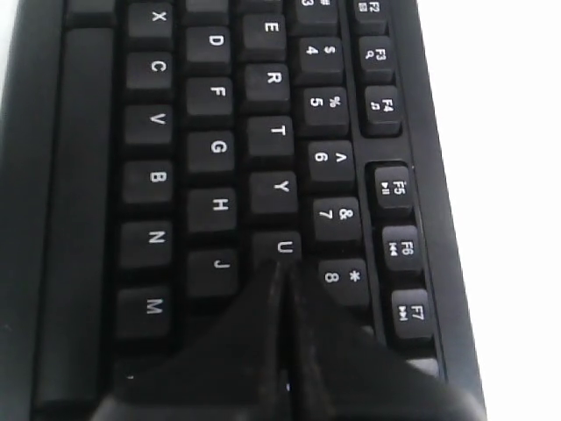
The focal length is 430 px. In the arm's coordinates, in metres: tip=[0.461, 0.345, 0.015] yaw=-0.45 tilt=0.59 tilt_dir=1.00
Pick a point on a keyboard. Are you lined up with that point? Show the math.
Keyboard: at (191, 140)
Going straight down, the gripper lands at: (284, 313)
Offset right in the picture ~ -0.029 m
Offset up in the picture ~ 0.051 m
Picture right, in the arm's axes = (cos(yaw), sin(yaw)) = (cos(-0.45), sin(-0.45)) = (0.900, -0.435)
Picture up, in the arm's axes = (-sin(yaw), cos(yaw)) = (0.435, 0.900)
Move = offset right * picture right + offset up * picture up = -0.029 * (0.900, -0.435) + 0.051 * (0.435, 0.900) = (-0.004, 0.059) m
Target = tip + move = (0.461, 0.345) + (-0.004, 0.059) = (0.457, 0.404) m
Distance to move = sqrt((-0.004)**2 + 0.059**2) = 0.059 m
Lined up (within 0.02 m)? 0.059 >= 0.02, so no
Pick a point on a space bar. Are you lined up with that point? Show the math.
Space bar: at (71, 317)
Going straight down, the gripper lands at: (284, 313)
Offset right in the picture ~ -0.058 m
Offset up in the picture ~ -0.001 m
Picture right, in the arm's axes = (cos(yaw), sin(yaw)) = (cos(-0.45), sin(-0.45)) = (0.900, -0.435)
Picture up, in the arm's axes = (-sin(yaw), cos(yaw)) = (0.435, 0.900)
Move = offset right * picture right + offset up * picture up = -0.058 * (0.900, -0.435) + (-0.001) * (0.435, 0.900) = (-0.053, 0.024) m
Target = tip + move = (0.461, 0.345) + (-0.053, 0.024) = (0.408, 0.369) m
Distance to move = sqrt((-0.053)**2 + 0.024**2) = 0.058 m
Lined up (within 0.02 m)? 0.058 >= 0.02, so no
